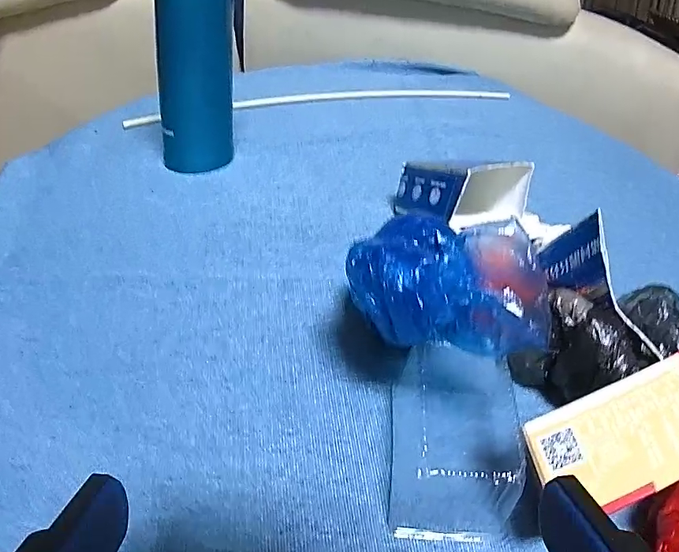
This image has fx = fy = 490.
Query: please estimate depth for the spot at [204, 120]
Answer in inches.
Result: Around 14.9 in.
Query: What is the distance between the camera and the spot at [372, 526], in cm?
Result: It's 17.7 cm away.
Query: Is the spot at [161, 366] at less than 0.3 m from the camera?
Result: Yep
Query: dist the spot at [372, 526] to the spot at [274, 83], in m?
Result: I get 0.578 m.
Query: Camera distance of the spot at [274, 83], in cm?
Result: About 61.7 cm.
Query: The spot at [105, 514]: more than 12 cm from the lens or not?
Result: Nope
